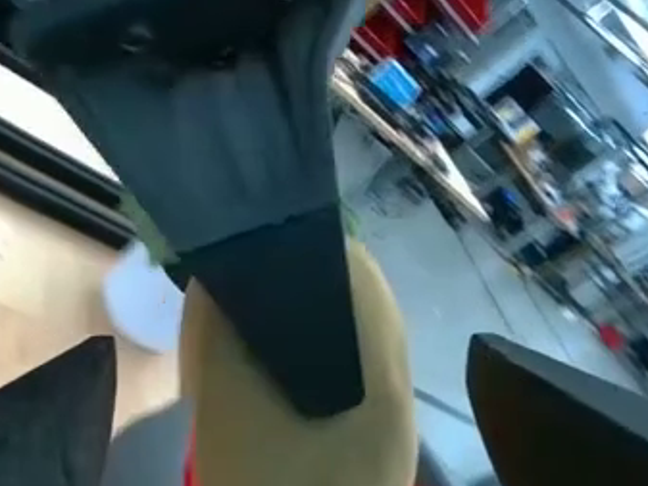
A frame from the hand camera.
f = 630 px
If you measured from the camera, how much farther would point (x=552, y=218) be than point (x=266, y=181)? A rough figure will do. It's 5734 millimeters deeper.
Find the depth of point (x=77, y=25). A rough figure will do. It's 85 millimeters away.
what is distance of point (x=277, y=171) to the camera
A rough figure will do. 99 millimeters.
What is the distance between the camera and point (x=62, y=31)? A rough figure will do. About 85 millimeters from the camera.
